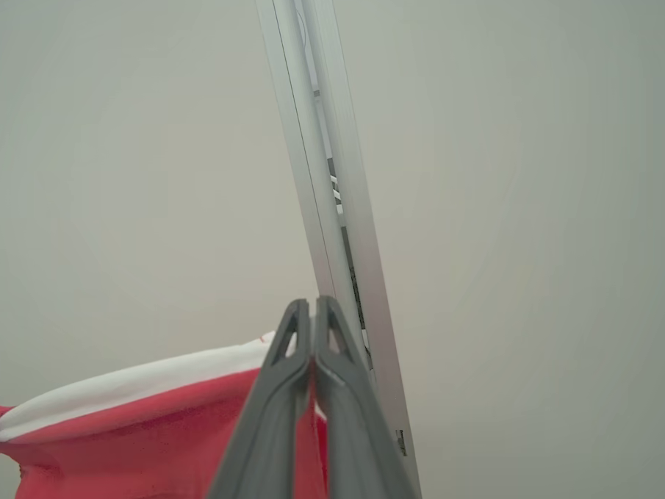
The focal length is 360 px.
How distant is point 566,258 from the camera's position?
13.03 inches

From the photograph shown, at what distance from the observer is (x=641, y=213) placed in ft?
1.017

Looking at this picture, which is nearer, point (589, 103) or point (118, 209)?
point (589, 103)

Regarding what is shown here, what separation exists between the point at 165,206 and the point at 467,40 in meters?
0.354

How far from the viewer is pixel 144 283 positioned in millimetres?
445

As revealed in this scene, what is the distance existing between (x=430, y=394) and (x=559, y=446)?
0.418ft

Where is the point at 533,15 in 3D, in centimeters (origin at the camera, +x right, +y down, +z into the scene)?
(16.8, -19.7, 30.7)

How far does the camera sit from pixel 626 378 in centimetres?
33.6

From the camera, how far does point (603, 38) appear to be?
11.85 inches

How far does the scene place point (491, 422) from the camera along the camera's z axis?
37.6 centimetres

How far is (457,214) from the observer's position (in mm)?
346

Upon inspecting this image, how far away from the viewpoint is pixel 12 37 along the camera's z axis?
16.14 inches

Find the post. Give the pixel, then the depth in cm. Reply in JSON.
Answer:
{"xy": [314, 131], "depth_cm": 36.1}

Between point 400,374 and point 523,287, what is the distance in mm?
150

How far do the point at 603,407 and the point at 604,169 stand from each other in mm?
216

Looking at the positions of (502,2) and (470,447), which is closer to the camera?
(502,2)

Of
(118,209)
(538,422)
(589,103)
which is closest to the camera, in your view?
(589,103)

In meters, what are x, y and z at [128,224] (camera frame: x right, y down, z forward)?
(-0.255, -0.031, 0.432)
